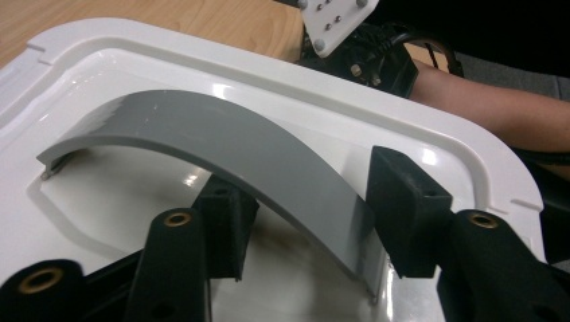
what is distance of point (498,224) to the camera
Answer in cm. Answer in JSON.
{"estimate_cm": 6.4}
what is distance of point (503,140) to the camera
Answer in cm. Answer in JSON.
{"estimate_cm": 26.1}
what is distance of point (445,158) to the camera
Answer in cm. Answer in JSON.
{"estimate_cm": 13.6}
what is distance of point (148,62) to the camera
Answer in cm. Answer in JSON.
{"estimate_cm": 15.2}
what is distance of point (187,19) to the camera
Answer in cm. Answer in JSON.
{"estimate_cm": 37.1}
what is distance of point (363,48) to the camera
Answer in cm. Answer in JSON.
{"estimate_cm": 18.5}
